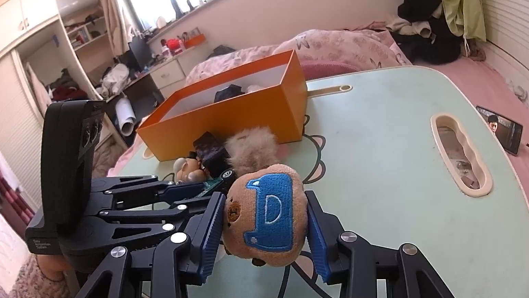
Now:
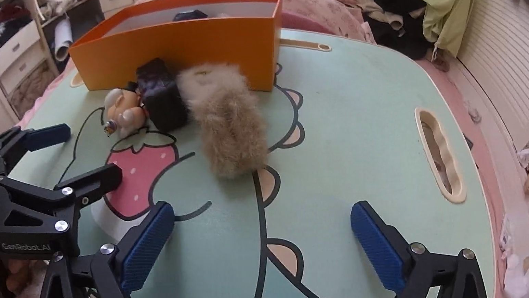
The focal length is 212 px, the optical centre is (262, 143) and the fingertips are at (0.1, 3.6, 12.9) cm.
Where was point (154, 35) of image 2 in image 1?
[201, 115]
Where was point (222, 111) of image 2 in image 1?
[251, 163]
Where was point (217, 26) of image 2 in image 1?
[246, 99]
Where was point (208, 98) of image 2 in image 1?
[240, 155]
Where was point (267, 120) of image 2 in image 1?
[290, 164]
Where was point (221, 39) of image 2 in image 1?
[250, 110]
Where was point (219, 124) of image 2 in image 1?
[248, 172]
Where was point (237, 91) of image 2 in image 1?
[259, 148]
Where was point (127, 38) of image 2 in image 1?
[182, 121]
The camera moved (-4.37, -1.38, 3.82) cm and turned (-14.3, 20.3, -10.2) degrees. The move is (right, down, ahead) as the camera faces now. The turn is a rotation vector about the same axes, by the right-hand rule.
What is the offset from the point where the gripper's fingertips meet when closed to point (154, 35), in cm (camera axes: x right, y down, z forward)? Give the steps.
Same point in image 1: (201, 115)
Lens distortion: too large to triangulate
Estimated depth ≈ 14.5 cm
Right of the camera ≈ -9.1 cm
Down from the camera ≈ -9.1 cm
Offset = (right, down, depth) − fingertips = (-9.1, -9.1, 14.5) − (0.1, 3.6, 12.9) = (-9.2, -12.7, 1.6) cm
If I closed now, would that point be between the fingertips? no
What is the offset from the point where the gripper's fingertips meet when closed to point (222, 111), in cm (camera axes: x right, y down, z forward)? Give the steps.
Same point in image 1: (251, 163)
Lens distortion: small
Without the rotation = (251, 163) rotated by (14.3, -20.3, 10.2) degrees = (172, 99)
Disparity in x = 172 − 222 = -50 px
Pixels from centre = 172 − 262 = -90 px
Depth = (focal length × move right − pixels from centre × move ahead) / disparity = (212 × (-4.37) − (-90) × 3.82) / (-50) = (-926.44 − (-343.8)) / (-50) = -582.64 / (-50) = 11.7 cm
Right of the camera = (x − centre x) × depth / focal length = (222 − 262) × 11.7 / 212 = -2.2 cm
Down from the camera = (y − centre y) × depth / focal length = (111 − 143) × 11.7 / 212 = -1.8 cm
Offset = (right, down, depth) − fingertips = (-2.2, -1.8, 11.7) − (0.1, 3.6, 12.9) = (-2.3, -5.4, -1.2) cm
If I closed now, would that point be between the fingertips? no
